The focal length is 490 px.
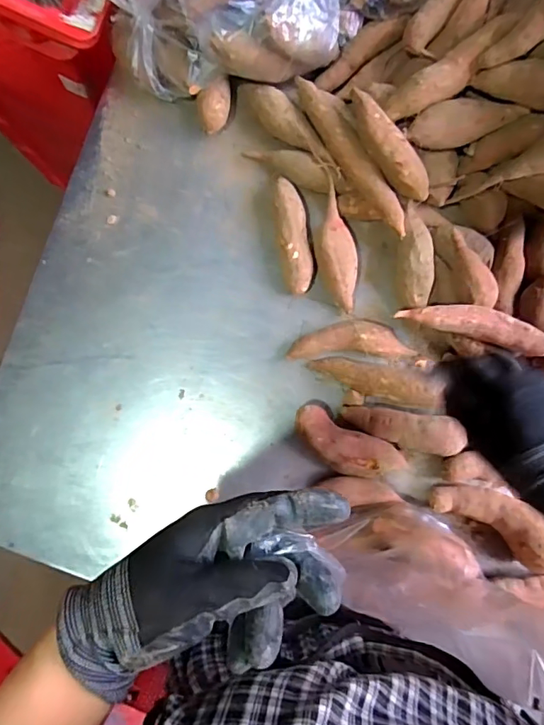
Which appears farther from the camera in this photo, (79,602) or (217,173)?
(217,173)

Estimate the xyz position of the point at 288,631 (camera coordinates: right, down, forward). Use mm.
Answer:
(15, 237, 435)

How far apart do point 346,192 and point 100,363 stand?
315 millimetres

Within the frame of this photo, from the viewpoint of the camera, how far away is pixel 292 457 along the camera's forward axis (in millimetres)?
510

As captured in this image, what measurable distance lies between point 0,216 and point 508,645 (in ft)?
4.960

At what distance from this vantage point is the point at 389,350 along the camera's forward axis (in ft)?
1.624

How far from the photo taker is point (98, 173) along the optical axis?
544mm

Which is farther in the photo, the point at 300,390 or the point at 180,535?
the point at 300,390

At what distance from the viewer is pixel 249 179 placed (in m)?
0.531

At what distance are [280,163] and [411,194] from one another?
14.0 centimetres

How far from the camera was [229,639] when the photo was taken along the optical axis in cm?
27.9

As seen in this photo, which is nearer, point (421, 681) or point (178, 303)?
point (421, 681)

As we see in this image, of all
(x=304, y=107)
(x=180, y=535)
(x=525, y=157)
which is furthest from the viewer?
(x=304, y=107)

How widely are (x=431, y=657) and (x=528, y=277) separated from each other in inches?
13.98

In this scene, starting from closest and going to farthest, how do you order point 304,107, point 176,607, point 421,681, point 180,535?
point 176,607 → point 180,535 → point 421,681 → point 304,107

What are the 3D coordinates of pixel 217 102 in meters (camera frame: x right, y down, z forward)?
(-0.056, -0.269, 0.508)

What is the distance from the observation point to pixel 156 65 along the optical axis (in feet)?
1.660

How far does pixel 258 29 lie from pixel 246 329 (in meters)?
0.277

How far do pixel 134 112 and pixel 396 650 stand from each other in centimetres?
58.6

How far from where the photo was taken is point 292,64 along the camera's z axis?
0.489 m

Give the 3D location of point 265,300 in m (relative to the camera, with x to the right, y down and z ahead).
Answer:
(-0.006, -0.066, 0.522)

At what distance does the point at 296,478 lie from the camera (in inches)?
20.06

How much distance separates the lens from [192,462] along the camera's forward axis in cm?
52.1
